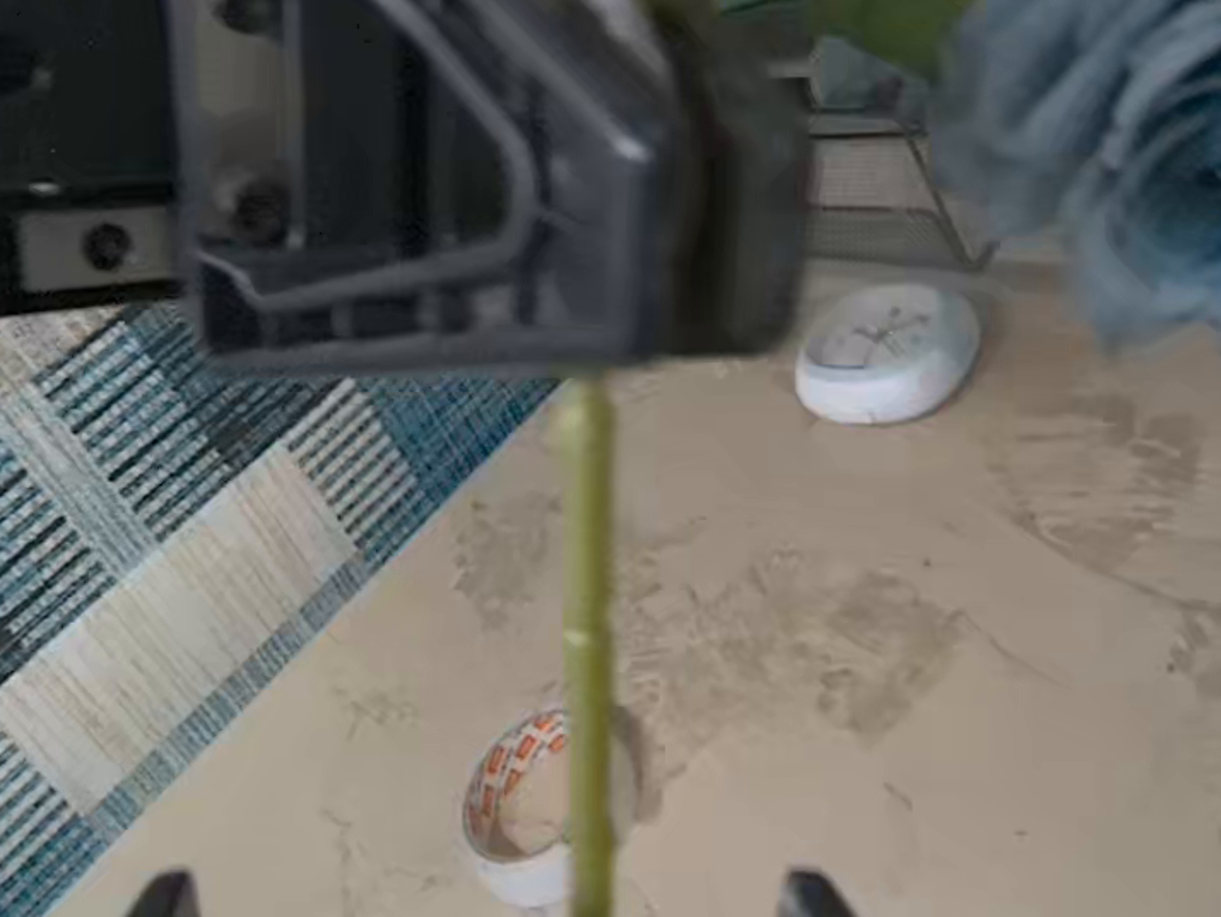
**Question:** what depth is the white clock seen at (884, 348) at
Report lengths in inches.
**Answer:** Approx. 27.1 in.

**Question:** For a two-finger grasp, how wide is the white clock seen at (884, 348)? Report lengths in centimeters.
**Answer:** Approx. 10.5 cm.

